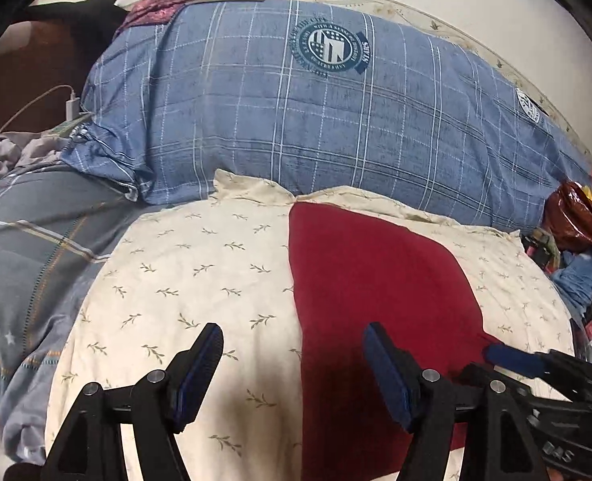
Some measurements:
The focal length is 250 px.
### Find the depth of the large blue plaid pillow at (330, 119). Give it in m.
0.440 m

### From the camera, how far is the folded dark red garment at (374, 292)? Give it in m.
0.213 m

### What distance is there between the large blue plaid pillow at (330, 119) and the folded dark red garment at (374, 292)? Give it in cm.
35.8 cm

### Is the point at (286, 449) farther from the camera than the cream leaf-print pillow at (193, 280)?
No

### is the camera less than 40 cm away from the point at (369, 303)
Yes

